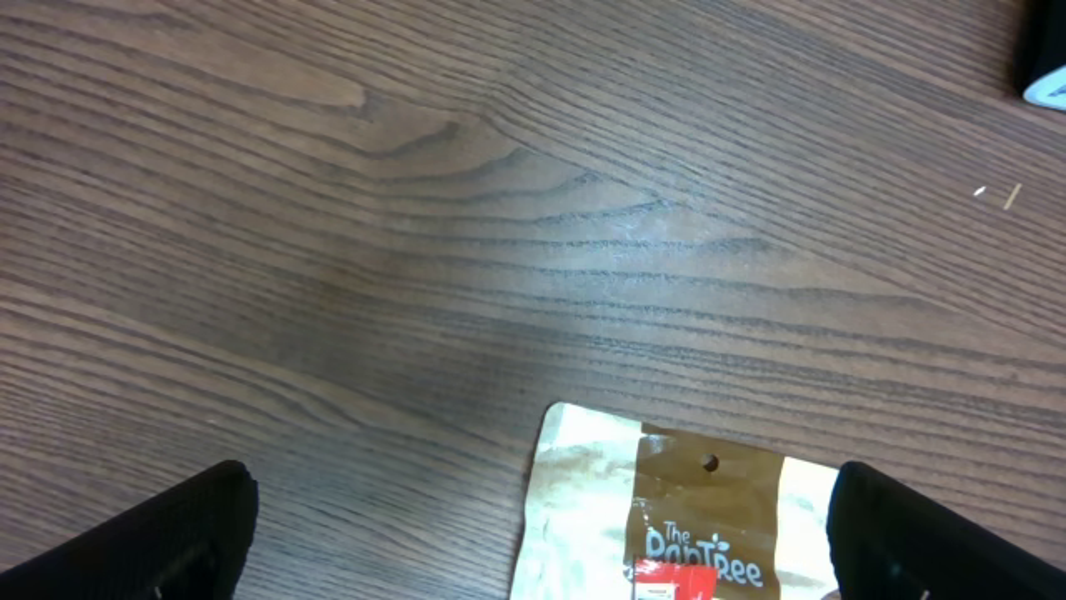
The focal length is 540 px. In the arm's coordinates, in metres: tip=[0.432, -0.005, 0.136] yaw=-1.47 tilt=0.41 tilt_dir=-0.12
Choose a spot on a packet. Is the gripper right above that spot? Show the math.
Packet: pixel (650, 492)
Where the gripper would land: (502, 358)
Error right in the image ≈ 0.067 m
Error up in the image ≈ -0.061 m
Image right, in the arm's axes = (cos(yaw), sin(yaw)) = (cos(-1.47), sin(-1.47)) = (0.101, -0.995)
Image up, in the arm's axes = (-sin(yaw), cos(yaw)) = (0.995, 0.101)
Move = error right × image right + error up × image up = 0.067 × (0.101, -0.995) + (-0.061) × (0.995, 0.101) = (-0.054, -0.073) m
Goal = tip + move = (0.432, -0.005) + (-0.054, -0.073) = (0.378, -0.078) m
Distance to move = √((-0.054)² + (-0.073)²) = 0.091 m
Lined up (within 0.02 m)? 0.091 ≥ 0.02, so no
